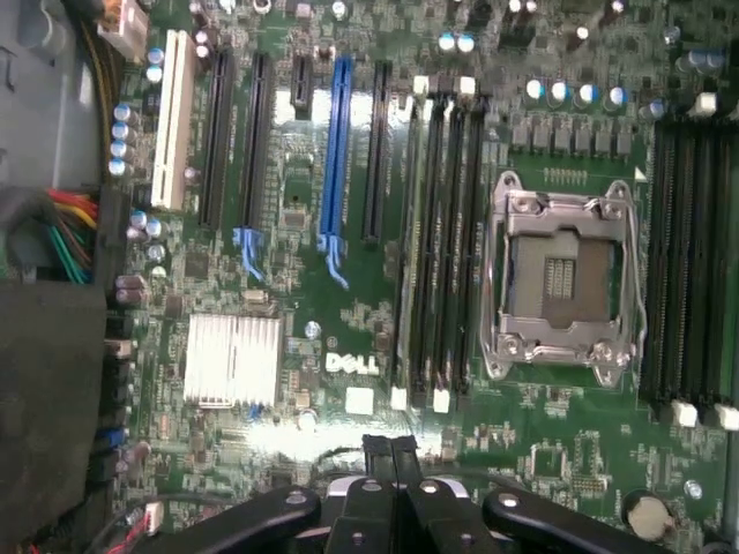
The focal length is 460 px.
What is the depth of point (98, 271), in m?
0.209
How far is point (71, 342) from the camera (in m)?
0.183
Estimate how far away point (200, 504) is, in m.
0.227
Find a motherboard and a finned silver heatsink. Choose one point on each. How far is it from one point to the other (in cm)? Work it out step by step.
Motherboard: pixel (432, 219), depth: about 22.8 cm
Finned silver heatsink: pixel (232, 368), depth: about 22.3 cm
Offset in the image plane: about 12.3 cm
Depth offset = 22.8 - 22.3 = 0.5 cm
Total distance = sqrt(offset in the image plane^2 + depth offset^2) = sqrt(12.3^2 + 0.5^2) = 12.3 cm
